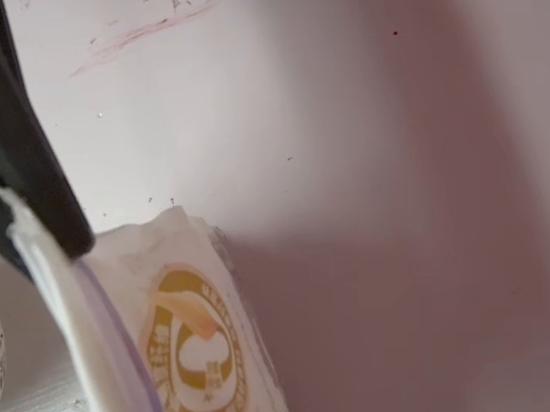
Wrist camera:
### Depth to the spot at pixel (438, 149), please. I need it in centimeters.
About 28.9 centimeters

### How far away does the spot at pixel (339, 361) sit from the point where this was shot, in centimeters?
About 27.6 centimeters

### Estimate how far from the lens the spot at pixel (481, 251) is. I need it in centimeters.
About 28.6 centimeters

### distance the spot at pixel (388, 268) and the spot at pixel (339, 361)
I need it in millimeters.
About 50 millimeters

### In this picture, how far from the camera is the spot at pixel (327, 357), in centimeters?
About 27.5 centimeters

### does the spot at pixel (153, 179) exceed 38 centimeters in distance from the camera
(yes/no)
No

